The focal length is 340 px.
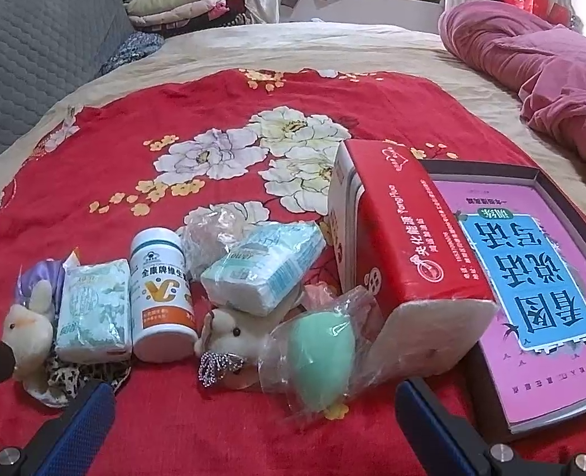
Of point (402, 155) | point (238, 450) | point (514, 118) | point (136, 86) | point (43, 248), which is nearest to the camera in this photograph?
point (238, 450)

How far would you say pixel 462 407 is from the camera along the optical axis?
19.2 cm

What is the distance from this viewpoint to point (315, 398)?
0.584ft

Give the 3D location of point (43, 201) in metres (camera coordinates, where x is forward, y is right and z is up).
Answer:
(0.400, -0.358, 0.065)

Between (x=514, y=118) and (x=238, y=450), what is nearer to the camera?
(x=238, y=450)

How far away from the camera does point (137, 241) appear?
0.885ft

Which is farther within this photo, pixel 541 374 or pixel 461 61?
pixel 461 61

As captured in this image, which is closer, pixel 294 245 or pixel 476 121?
pixel 294 245

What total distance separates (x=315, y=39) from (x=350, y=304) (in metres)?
1.27

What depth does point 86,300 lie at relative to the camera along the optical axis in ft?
0.66

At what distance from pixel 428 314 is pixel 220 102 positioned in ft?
1.82

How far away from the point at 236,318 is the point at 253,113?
0.43 metres

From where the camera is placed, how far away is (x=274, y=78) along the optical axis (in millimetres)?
668

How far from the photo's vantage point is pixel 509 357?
0.709 feet

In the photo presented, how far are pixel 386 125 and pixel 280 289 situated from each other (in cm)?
41.2

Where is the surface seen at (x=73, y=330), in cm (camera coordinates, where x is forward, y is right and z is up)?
(18.6, -14.4, -5.8)

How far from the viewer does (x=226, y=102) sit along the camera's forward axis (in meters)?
0.59

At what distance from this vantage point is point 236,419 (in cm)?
18.4

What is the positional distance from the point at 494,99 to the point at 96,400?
939 millimetres

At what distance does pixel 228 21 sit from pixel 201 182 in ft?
5.76

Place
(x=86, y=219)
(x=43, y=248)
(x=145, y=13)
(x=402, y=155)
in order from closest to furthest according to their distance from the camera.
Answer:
(x=402, y=155) < (x=43, y=248) < (x=86, y=219) < (x=145, y=13)

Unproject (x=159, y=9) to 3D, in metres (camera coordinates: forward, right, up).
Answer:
(1.489, -0.683, 1.306)

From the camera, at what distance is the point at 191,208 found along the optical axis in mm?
360
